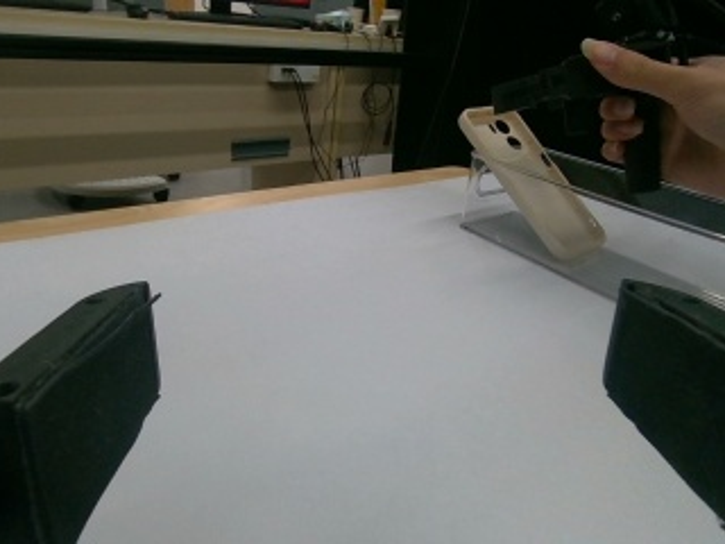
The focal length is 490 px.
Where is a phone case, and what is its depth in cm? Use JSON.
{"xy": [567, 230], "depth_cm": 43.8}
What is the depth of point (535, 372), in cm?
28.1
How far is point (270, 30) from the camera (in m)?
1.441
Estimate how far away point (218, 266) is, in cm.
36.7
